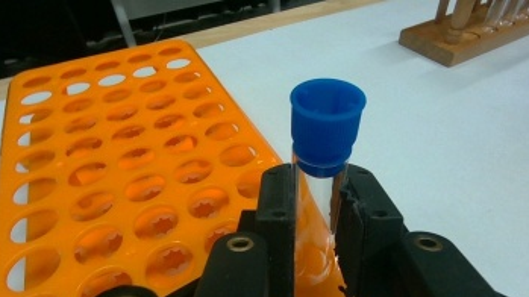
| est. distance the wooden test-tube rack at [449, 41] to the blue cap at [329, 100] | 31cm |
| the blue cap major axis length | 2cm |
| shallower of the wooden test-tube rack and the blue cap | The blue cap |
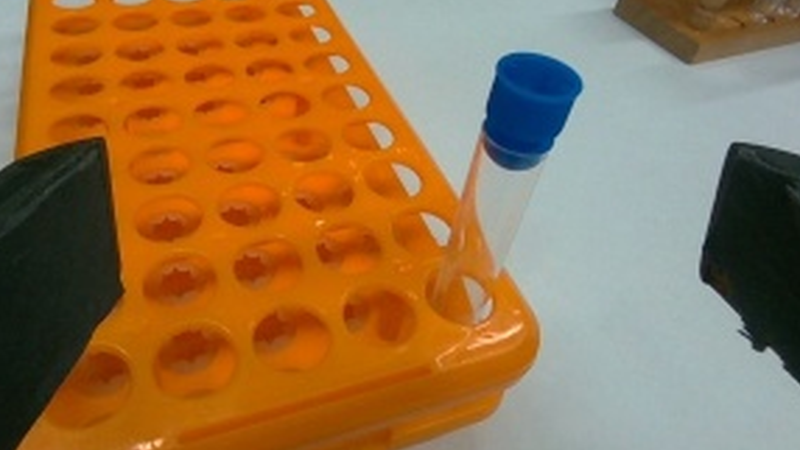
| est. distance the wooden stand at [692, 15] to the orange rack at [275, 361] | 34cm |
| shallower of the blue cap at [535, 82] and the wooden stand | The blue cap |
